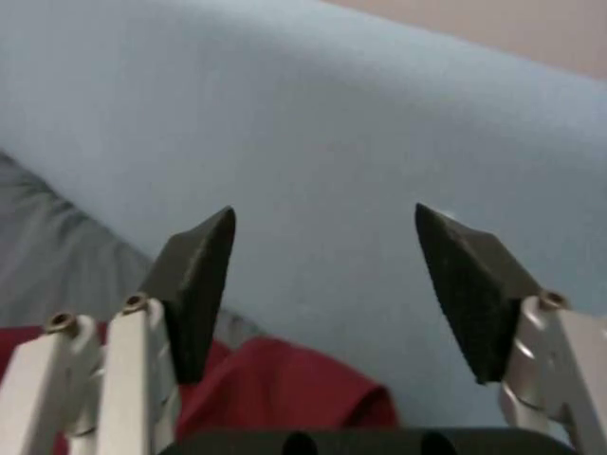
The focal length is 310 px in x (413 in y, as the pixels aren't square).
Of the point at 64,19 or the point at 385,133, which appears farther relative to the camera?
the point at 64,19

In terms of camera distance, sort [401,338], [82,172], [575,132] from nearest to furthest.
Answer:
[575,132], [401,338], [82,172]

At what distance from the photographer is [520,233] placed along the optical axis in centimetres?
32.4

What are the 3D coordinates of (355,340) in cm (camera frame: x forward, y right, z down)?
(45.8, 8.2, 12.5)

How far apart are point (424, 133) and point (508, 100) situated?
83mm

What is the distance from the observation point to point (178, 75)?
46.6 centimetres

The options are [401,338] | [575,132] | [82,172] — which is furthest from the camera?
[82,172]

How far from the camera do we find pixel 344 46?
1.214 feet

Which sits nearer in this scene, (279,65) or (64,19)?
(279,65)

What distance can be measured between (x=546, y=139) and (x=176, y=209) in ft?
1.712

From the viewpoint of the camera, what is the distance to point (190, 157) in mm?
499

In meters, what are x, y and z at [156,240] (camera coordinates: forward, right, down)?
(0.588, -0.277, 0.016)

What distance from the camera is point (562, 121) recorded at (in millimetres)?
294

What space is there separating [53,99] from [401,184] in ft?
2.244

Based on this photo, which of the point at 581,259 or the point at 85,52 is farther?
the point at 85,52

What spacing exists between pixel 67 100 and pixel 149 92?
22.9 cm

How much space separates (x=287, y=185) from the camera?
1.429ft

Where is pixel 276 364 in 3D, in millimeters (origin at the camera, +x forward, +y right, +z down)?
(377, -29, 125)

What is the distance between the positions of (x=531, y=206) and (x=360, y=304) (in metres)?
0.219

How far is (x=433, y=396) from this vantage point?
426mm

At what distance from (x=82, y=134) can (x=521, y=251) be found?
0.741 meters

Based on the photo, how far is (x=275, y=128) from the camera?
42.0cm

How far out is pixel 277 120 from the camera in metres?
0.415
